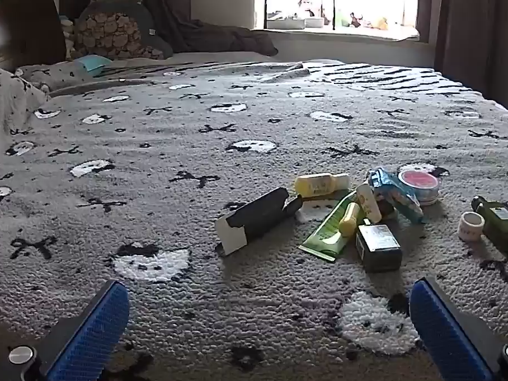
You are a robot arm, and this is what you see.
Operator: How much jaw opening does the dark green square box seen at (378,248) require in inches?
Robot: In reality, the dark green square box seen at (378,248) is 1.9 inches wide.
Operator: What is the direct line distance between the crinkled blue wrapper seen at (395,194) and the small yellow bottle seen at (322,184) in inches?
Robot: Going straight from the crinkled blue wrapper seen at (395,194) to the small yellow bottle seen at (322,184) covers 4.3 inches.
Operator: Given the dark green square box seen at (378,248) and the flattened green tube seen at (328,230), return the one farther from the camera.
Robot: Between the dark green square box seen at (378,248) and the flattened green tube seen at (328,230), the greater distance from the camera belongs to the flattened green tube.
